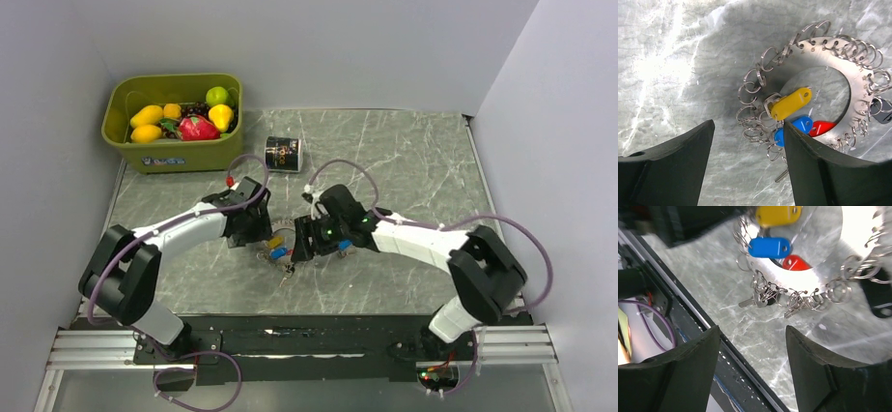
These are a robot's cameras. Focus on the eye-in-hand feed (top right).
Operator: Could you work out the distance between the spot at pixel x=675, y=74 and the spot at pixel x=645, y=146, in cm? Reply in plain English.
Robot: The direct distance between the spot at pixel x=675, y=74 and the spot at pixel x=645, y=146 works out to 9.3 cm.
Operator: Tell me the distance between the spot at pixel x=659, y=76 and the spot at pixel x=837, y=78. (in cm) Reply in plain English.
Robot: Taking depth into account, the spot at pixel x=659, y=76 and the spot at pixel x=837, y=78 are 17.6 cm apart.
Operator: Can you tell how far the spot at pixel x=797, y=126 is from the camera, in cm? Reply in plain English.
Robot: The z-distance from the camera to the spot at pixel x=797, y=126 is 18.9 cm.
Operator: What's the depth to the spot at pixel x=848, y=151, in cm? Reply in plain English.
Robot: The camera depth at the spot at pixel x=848, y=151 is 23.4 cm.
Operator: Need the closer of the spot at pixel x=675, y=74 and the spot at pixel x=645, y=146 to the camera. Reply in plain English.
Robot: Looking at the spot at pixel x=675, y=74 and the spot at pixel x=645, y=146, what sits nearer the lens is the spot at pixel x=675, y=74.
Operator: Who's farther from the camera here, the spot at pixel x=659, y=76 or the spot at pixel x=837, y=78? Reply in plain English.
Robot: Of the spot at pixel x=659, y=76 and the spot at pixel x=837, y=78, the one with the larger depth is the spot at pixel x=837, y=78.
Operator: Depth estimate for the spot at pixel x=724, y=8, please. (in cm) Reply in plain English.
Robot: Judging by eye, the spot at pixel x=724, y=8 is 13.3 cm from the camera.
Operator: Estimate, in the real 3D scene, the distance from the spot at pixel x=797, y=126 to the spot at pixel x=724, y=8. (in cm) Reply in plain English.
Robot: The 3D distance between the spot at pixel x=797, y=126 and the spot at pixel x=724, y=8 comes to 13.7 cm.
